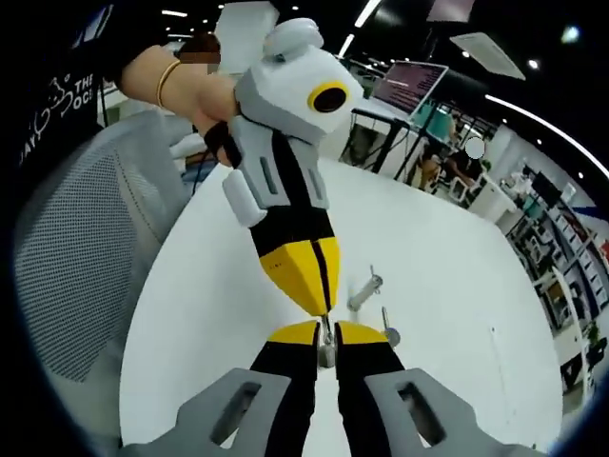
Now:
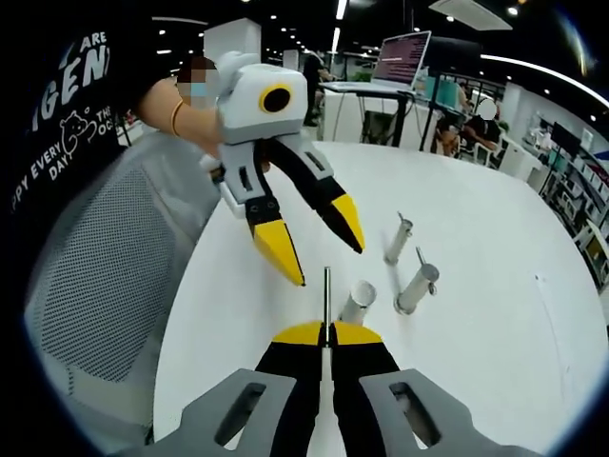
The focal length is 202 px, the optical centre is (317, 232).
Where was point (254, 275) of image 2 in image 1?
[216, 298]
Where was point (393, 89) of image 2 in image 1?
[391, 115]
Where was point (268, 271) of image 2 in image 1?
[231, 296]
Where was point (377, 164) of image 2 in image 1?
[356, 189]
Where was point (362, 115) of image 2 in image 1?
[351, 127]
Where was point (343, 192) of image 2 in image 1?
moved
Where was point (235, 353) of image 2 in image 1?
[195, 376]
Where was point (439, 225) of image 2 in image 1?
[405, 267]
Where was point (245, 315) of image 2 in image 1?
[206, 339]
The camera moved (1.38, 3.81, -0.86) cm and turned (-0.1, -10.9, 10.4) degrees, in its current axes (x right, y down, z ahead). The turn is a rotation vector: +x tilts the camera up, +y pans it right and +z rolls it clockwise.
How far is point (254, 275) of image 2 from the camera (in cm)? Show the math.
Match in image 1: (216, 298)
Lens distortion: too large to triangulate
Depth by eye ≈ 21.8 cm
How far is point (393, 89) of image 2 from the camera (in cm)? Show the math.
Match in image 1: (391, 115)
Lens distortion: too large to triangulate
Depth by eye ≈ 45.0 cm
